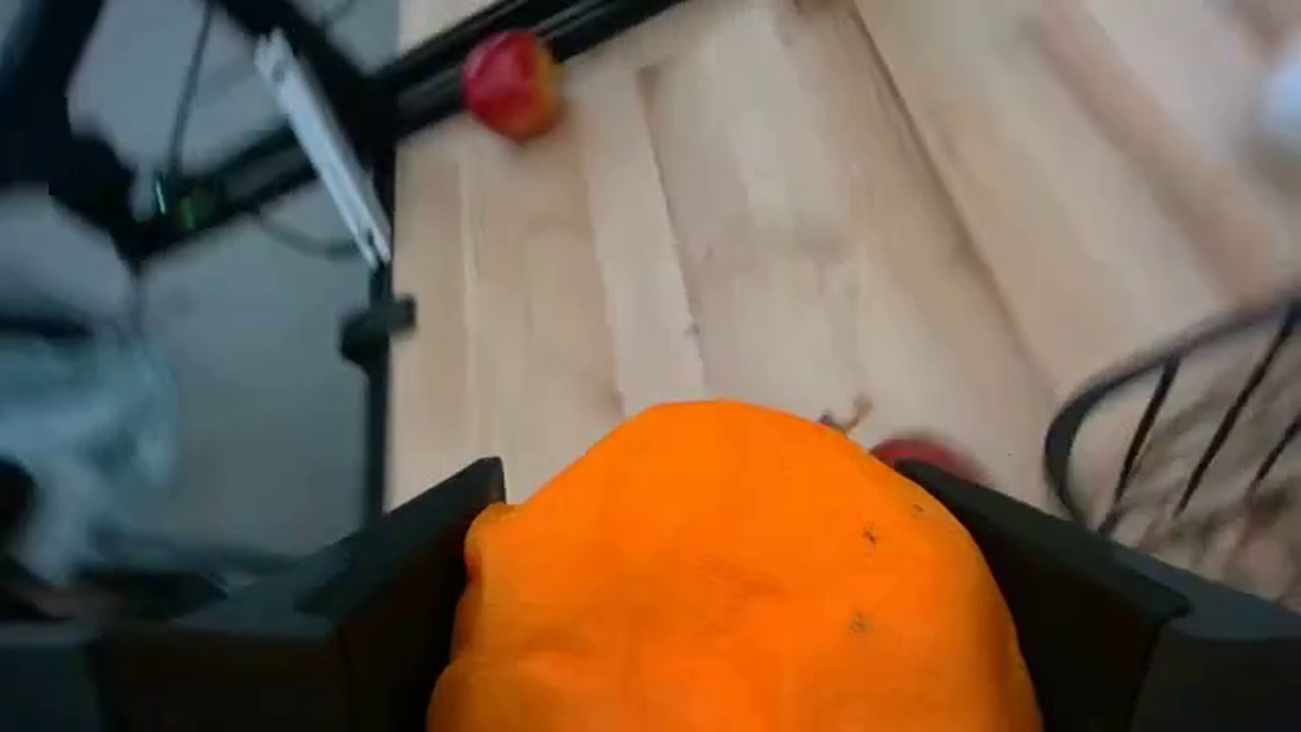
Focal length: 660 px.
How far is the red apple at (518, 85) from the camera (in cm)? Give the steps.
Real size ≈ 6.0 cm
Endpoints: (464, 85), (560, 85)
Size in the image = 560 − 464 = 96 px
Depth = focal length × real size / size in the image = 660 × 6.0 / 96 = 41.2 cm
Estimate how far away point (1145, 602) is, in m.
0.06
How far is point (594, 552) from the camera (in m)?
0.07
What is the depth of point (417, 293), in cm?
42.9
